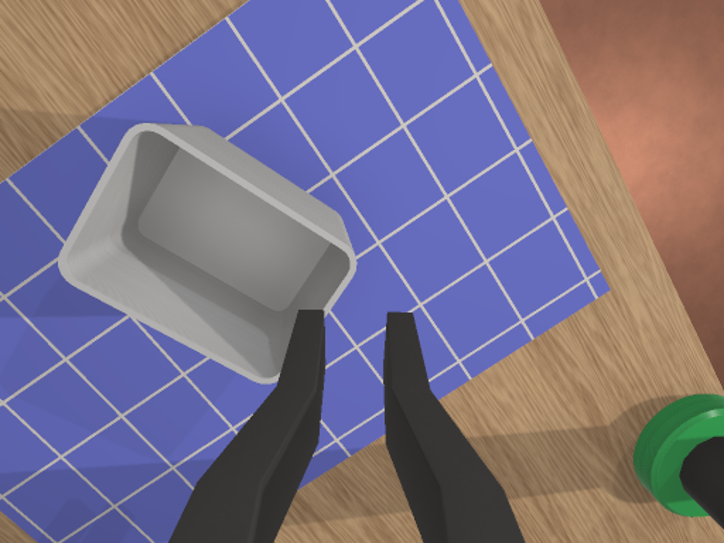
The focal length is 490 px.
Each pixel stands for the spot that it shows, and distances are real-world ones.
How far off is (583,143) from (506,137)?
0.159 feet

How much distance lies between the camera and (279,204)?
194 millimetres

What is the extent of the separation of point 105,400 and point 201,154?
0.645ft

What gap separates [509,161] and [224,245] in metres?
0.17

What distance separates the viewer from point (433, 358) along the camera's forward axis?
1.041 ft

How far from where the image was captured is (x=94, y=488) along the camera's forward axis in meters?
0.32

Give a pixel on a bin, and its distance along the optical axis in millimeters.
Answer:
(208, 246), 280 millimeters

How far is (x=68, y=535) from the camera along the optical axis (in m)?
0.33

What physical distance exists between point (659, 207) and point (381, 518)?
1.07 meters

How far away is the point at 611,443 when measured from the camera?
35.4cm

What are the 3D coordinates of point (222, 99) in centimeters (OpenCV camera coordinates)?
(-7.5, -9.2, 26.2)

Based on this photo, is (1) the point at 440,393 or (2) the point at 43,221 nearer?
(2) the point at 43,221

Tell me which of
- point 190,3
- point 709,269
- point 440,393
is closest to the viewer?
point 190,3

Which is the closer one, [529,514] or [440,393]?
[440,393]

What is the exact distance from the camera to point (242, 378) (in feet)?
1.01

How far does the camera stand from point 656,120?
1066mm

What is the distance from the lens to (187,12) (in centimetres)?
25.1

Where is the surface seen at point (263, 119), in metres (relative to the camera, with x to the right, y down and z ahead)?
(-0.054, -0.083, 0.267)
